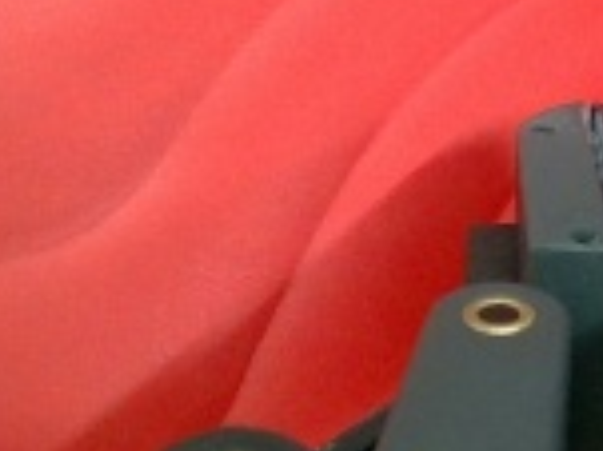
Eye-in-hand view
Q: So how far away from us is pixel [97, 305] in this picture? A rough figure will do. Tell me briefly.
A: By my estimate, pixel [97, 305] is 10 cm from the camera.
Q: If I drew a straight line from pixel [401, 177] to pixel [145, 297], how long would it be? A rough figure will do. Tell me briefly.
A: Between pixel [401, 177] and pixel [145, 297], the distance is 3 cm.
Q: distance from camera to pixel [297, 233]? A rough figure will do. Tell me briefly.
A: Along the camera's viewing axis, pixel [297, 233] is 10 cm out.
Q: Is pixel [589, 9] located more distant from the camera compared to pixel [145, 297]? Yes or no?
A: yes
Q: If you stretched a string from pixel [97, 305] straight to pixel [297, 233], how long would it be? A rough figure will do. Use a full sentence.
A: Taking depth into account, pixel [97, 305] and pixel [297, 233] are 2 cm apart.
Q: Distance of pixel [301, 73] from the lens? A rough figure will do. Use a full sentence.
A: The estimated depth of pixel [301, 73] from the camera is 11 cm.
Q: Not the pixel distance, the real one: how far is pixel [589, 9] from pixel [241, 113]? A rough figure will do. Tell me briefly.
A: Going straight from pixel [589, 9] to pixel [241, 113] covers 5 cm.
